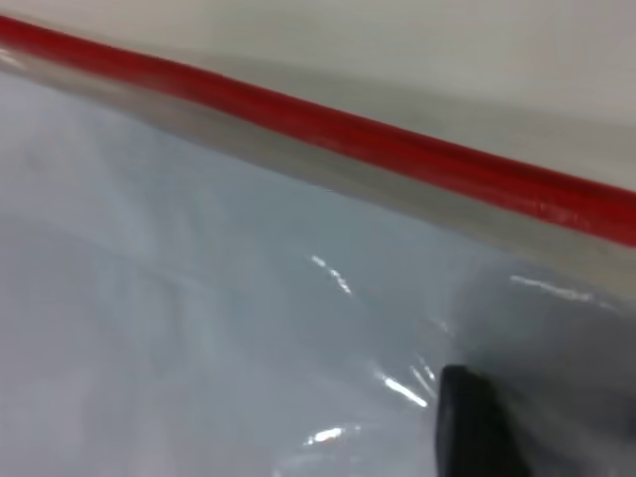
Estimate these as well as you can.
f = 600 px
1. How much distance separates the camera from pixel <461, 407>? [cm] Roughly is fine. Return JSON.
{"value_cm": 11}
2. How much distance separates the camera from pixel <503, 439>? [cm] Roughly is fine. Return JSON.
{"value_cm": 10}
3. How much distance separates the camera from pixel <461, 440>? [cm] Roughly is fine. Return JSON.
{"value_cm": 10}
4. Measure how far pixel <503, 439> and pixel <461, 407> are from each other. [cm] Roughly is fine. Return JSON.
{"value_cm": 1}
